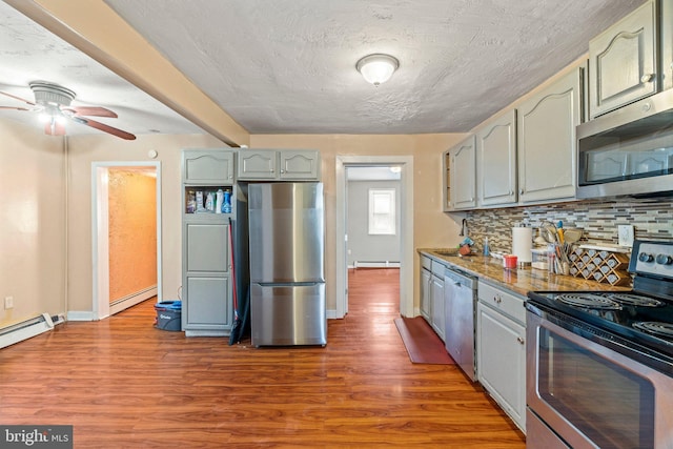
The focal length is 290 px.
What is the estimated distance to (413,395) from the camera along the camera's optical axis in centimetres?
210

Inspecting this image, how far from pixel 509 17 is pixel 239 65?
1739mm

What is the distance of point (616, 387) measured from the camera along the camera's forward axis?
1053mm

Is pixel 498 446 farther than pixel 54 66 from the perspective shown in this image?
No

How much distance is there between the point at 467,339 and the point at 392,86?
6.99 feet

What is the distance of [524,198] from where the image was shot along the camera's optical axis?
2.17 metres

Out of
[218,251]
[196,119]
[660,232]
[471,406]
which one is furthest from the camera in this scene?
[218,251]

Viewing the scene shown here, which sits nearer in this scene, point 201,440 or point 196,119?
point 201,440

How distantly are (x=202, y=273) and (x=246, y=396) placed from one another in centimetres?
149

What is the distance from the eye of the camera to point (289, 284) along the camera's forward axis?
2898 mm

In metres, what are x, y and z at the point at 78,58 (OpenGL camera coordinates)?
(-1.70, 1.09, -1.90)

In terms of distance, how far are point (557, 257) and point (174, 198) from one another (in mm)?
4020

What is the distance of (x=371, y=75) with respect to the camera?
6.60 ft

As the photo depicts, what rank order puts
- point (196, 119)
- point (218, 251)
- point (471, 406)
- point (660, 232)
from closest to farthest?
point (660, 232)
point (471, 406)
point (196, 119)
point (218, 251)

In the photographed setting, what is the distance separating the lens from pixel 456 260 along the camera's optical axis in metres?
2.81

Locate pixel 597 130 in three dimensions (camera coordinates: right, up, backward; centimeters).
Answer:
(131, 47, -144)

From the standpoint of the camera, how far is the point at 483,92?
252 centimetres

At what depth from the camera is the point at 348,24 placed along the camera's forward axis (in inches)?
64.9

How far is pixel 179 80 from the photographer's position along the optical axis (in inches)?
87.0

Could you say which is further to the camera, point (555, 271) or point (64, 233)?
point (64, 233)

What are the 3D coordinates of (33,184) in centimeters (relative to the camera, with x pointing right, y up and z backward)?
(-349, 46, -331)

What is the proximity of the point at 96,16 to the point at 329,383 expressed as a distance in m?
2.71

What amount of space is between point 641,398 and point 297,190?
2540 millimetres
